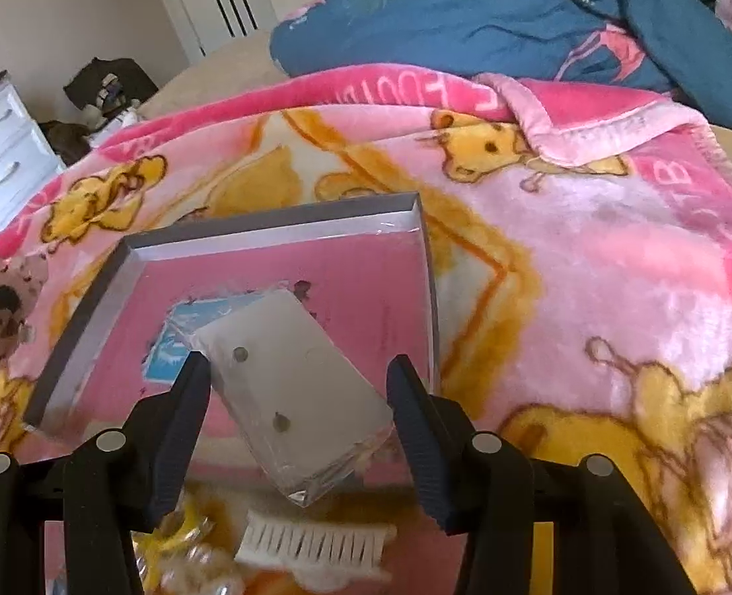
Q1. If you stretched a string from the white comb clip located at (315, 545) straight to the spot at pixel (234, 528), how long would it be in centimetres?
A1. About 6.8 cm

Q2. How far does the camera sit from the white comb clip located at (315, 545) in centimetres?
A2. About 16.2 cm

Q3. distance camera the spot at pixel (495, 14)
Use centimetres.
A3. About 39.0 cm

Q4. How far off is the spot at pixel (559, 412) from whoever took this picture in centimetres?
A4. About 21.4 cm

